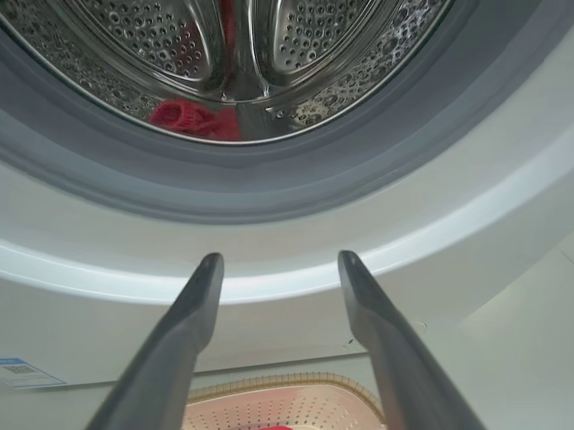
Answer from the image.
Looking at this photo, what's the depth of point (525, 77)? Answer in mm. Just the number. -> 139
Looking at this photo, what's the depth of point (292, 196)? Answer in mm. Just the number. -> 183
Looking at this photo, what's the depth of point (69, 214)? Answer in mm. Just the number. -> 169
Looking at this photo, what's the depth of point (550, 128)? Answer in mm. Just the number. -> 164
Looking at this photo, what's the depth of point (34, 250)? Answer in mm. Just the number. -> 177
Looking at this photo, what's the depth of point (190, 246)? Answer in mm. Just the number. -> 206
